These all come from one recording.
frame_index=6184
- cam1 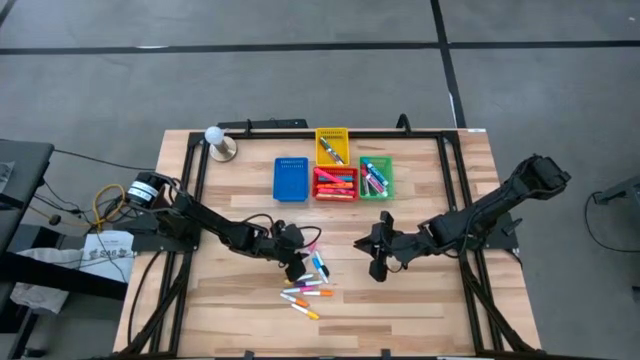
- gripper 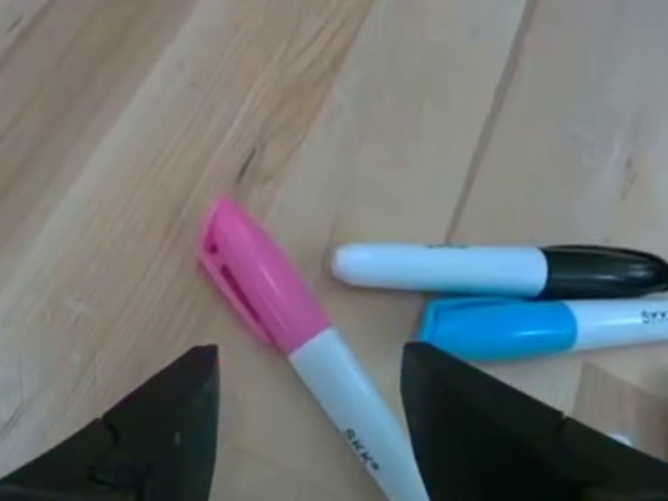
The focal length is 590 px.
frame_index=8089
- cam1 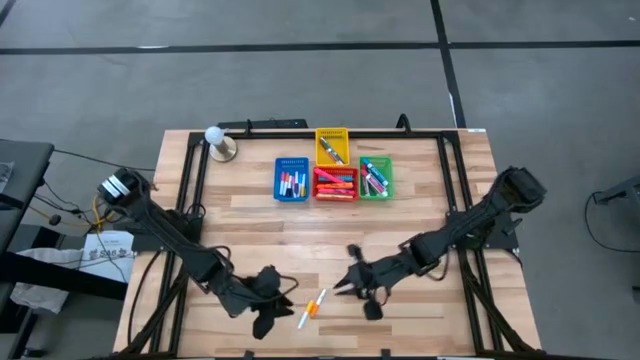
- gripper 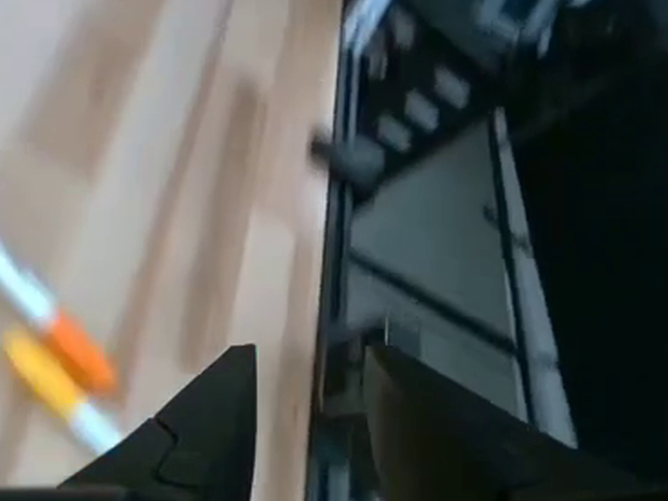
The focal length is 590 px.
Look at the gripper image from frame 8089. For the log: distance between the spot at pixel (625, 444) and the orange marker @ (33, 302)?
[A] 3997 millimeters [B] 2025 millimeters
B
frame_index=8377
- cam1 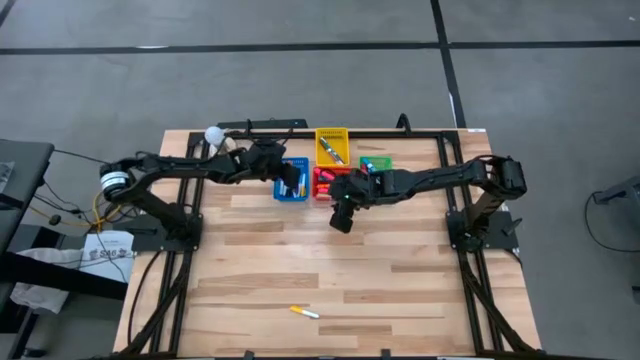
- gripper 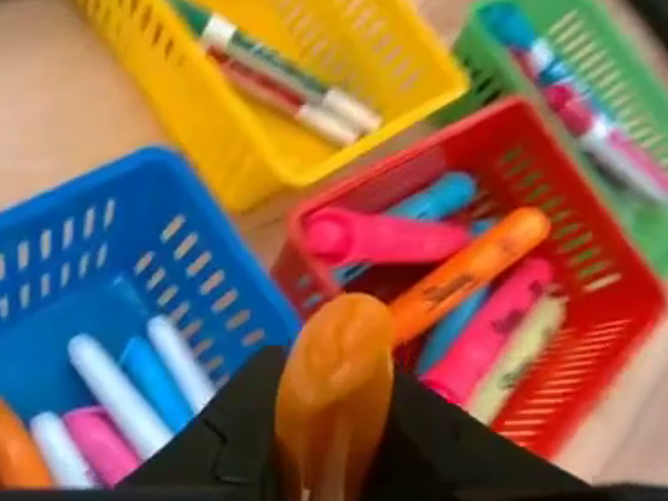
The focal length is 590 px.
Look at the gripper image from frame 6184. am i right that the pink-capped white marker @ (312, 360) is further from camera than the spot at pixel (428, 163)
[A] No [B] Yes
A
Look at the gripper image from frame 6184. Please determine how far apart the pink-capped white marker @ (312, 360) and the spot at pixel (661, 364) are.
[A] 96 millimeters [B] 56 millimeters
A
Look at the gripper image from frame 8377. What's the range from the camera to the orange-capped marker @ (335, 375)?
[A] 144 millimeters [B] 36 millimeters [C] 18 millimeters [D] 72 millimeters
D
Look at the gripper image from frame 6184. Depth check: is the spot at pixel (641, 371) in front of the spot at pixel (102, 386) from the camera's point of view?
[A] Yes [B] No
B
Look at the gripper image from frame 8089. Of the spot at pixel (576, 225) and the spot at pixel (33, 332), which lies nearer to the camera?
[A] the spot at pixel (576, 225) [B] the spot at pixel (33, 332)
B
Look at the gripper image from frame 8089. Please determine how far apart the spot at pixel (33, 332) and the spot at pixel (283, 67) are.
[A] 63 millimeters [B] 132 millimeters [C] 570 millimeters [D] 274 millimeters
D
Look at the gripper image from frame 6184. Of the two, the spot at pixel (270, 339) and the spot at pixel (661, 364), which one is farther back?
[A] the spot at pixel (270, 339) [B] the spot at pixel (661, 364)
B
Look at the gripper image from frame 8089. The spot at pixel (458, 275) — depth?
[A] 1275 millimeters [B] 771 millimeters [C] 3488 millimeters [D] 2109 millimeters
D
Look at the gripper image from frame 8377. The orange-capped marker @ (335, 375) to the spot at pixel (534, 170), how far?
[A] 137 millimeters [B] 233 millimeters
B
